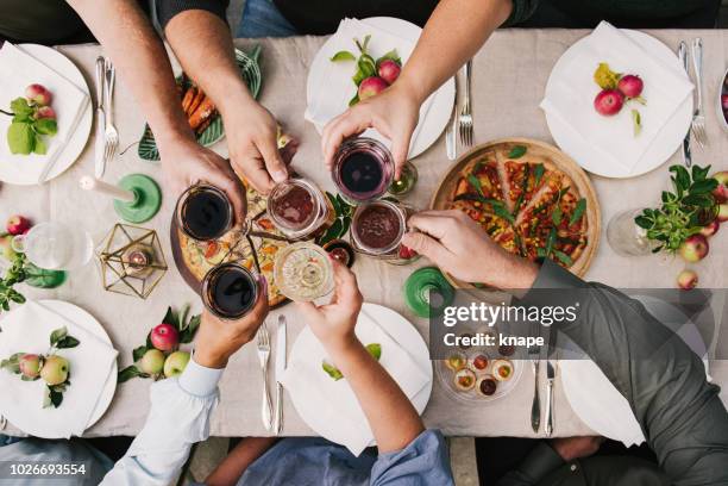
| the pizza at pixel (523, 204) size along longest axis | 25 cm |
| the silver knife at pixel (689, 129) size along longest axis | 22 cm |
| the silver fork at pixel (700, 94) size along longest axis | 19 cm |
